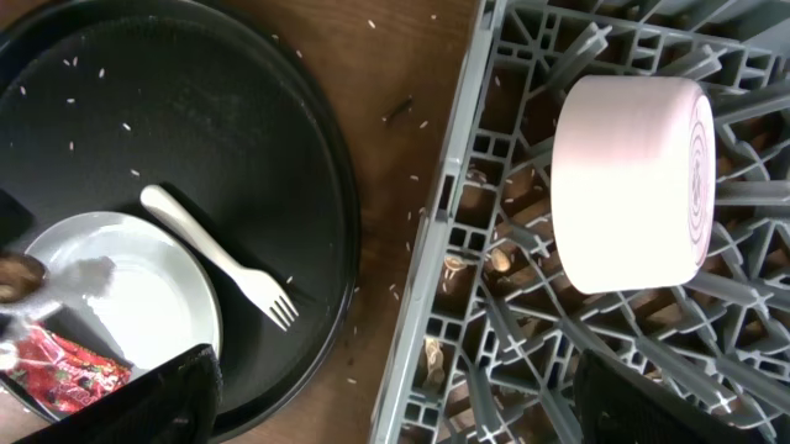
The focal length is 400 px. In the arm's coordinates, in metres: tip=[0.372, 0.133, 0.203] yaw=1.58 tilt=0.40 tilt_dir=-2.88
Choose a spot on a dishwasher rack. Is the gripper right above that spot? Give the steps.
Dishwasher rack: pixel (435, 264)
Where the gripper would land: (415, 281)
Offset right in the image ≈ 0.010 m
Offset up in the image ≈ 0.009 m
Image right, in the arm's axes = (cos(yaw), sin(yaw)) = (cos(1.58), sin(1.58)) = (-0.009, 1.000)
Image up, in the arm's axes = (-sin(yaw), cos(yaw)) = (-1.000, -0.009)
Move = offset right × image right + offset up × image up = 0.010 × (-0.009, 1.000) + 0.009 × (-1.000, -0.009) = (-0.009, 0.010) m
Target = tip + move = (0.372, 0.133) + (-0.009, 0.010) = (0.363, 0.143) m
Distance to move = √((-0.009)² + 0.010²) = 0.013 m
Lined up (within 0.02 m)? 0.013 < 0.02, so yes
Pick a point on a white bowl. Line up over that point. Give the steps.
White bowl: pixel (636, 185)
Where the gripper would land: (415, 281)
Offset right in the image ≈ 0.095 m
Offset up in the image ≈ 0.048 m
Image right, in the arm's axes = (cos(yaw), sin(yaw)) = (cos(1.58), sin(1.58)) = (-0.009, 1.000)
Image up, in the arm's axes = (-sin(yaw), cos(yaw)) = (-1.000, -0.009)
Move = offset right × image right + offset up × image up = 0.095 × (-0.009, 1.000) + 0.048 × (-1.000, -0.009) = (-0.049, 0.095) m
Target = tip + move = (0.372, 0.133) + (-0.049, 0.095) = (0.323, 0.228) m
Distance to move = √((-0.049)² + 0.095²) = 0.107 m
Lined up before moving (within 0.02 m)? 0.107 ≥ 0.02, so no
